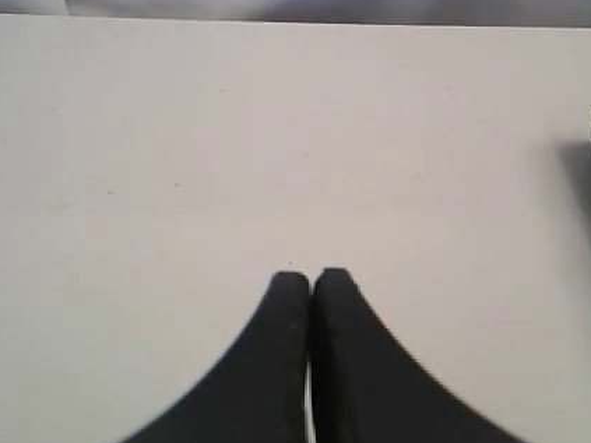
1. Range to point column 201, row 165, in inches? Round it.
19 inches or so.
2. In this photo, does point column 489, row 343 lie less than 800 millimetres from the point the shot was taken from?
Yes
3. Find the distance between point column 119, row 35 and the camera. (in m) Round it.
Estimated at 0.66 metres.
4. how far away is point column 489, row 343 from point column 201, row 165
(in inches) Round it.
It comes to 9 inches.
